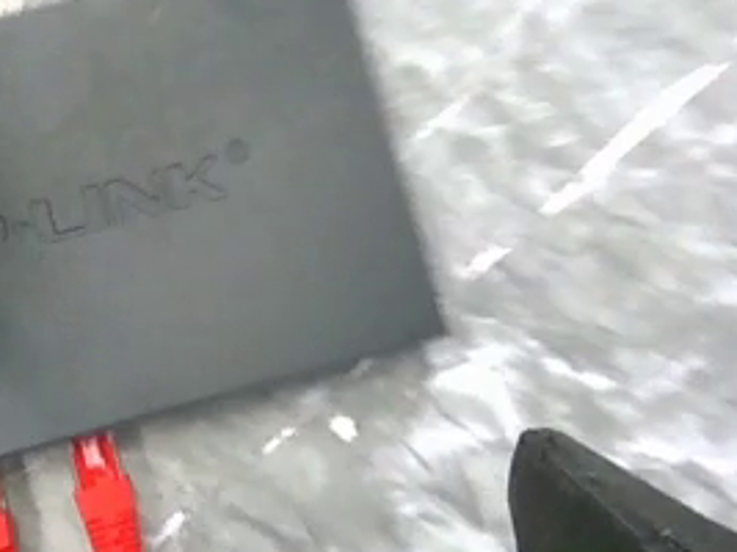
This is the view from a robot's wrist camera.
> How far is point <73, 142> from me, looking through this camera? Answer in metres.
~0.244 metres
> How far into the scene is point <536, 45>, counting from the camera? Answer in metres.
~0.294 metres
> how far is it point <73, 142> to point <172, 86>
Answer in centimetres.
~2.6 centimetres
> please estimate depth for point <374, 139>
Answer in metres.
~0.256 metres
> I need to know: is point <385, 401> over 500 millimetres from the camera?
no
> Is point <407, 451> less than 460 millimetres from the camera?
yes
